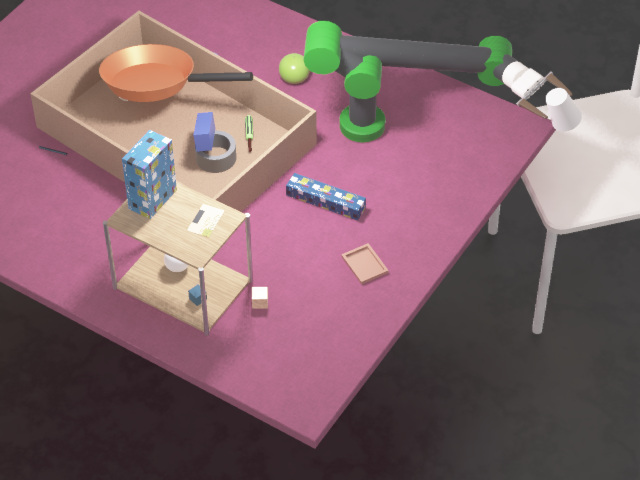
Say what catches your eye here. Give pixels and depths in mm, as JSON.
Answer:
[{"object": "block", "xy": [259, 297], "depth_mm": 3851}]

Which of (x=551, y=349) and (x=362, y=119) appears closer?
(x=362, y=119)

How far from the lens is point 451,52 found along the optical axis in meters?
4.22

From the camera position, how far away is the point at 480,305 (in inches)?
184.95

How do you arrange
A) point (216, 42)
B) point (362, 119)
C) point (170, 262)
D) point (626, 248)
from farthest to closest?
point (626, 248), point (216, 42), point (362, 119), point (170, 262)

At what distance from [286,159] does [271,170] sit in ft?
0.19

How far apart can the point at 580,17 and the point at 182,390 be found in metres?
1.95

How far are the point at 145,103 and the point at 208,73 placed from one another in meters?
0.24

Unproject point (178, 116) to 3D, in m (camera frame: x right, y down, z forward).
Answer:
(-0.365, -0.318, 4.286)

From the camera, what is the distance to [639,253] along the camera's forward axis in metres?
4.82

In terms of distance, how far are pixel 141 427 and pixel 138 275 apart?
0.65 m

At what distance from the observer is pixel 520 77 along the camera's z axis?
4235mm

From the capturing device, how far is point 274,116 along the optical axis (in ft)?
13.95

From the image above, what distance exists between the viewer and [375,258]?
396.8 centimetres

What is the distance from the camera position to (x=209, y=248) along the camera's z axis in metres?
3.69

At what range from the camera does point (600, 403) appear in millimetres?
4477

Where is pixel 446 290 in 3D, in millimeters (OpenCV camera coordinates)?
(360, 144, 4734)

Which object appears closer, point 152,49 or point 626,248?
point 152,49
